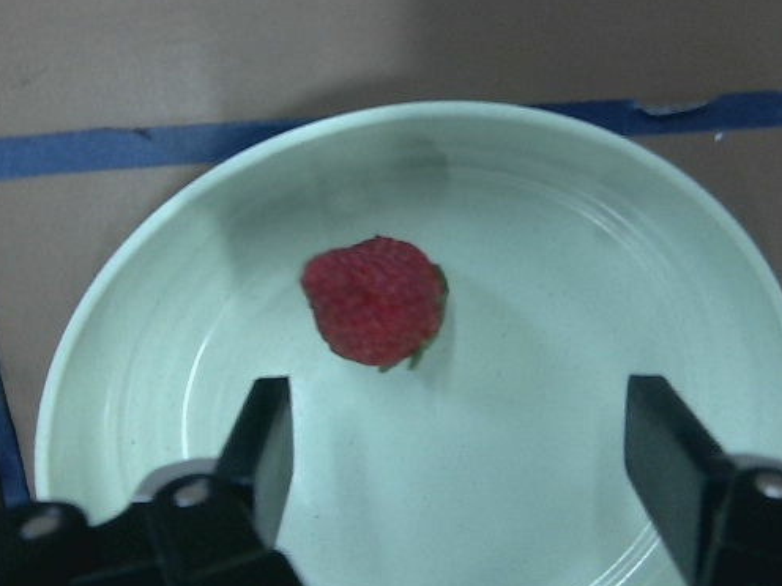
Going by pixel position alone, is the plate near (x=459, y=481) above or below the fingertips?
below

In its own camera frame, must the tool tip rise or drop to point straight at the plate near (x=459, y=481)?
down

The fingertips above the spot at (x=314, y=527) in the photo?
yes

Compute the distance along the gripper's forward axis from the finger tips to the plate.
~0.046 m

